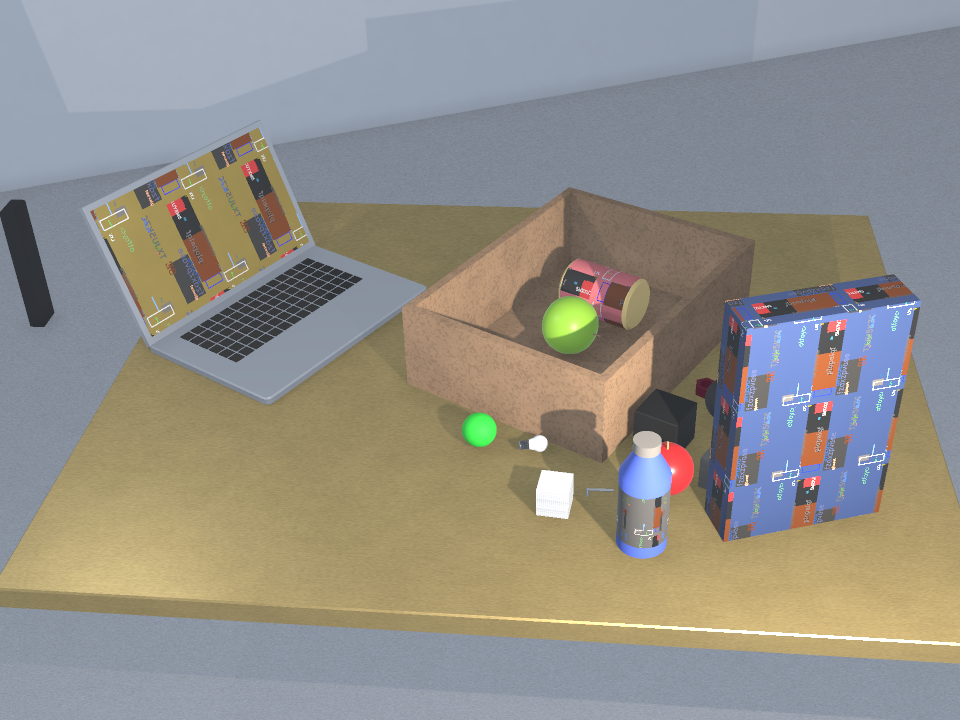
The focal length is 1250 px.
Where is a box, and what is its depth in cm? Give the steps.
Pixel: (807, 404)
Opposite edges: (715, 398), (897, 416)
Apparent span = √((897 - 715)² + (416 - 398)²) = 183 px
Physical span ≈ 20.1 cm
Distance = focal length × physical span / apparent span = 1250 × 20.1 / 183 = 137.3 cm
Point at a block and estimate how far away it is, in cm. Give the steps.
Pixel: (554, 494)
Opposite edges: (551, 516), (557, 472)
Apparent span = √((557 - 551)² + (516 - 472)²) = 44 px
Physical span ≈ 5.0 cm
Distance = focal length × physical span / apparent span = 1250 × 5.0 / 44 = 142.0 cm
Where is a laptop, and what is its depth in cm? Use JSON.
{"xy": [236, 270], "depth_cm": 184.6}
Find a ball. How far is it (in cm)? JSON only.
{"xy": [479, 429], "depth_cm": 152.2}
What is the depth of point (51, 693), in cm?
207.2
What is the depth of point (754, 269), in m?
1.883
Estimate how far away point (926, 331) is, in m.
2.883
